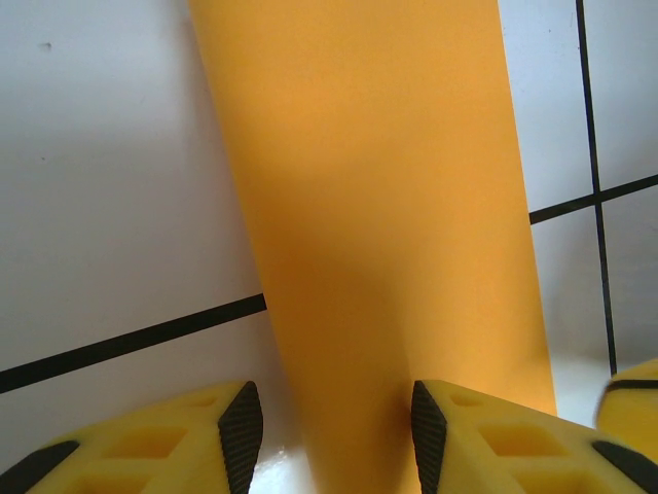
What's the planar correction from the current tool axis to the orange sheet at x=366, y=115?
Move 0.8 centimetres to the right and 5.8 centimetres up.
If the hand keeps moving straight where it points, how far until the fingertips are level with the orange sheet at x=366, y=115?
3.3 centimetres more.
